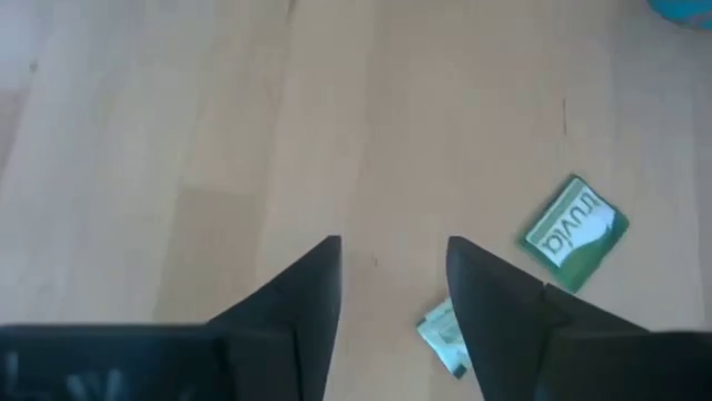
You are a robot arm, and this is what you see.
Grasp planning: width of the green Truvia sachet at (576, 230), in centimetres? About 3.9 cm
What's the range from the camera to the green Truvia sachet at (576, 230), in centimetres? About 19.1 cm
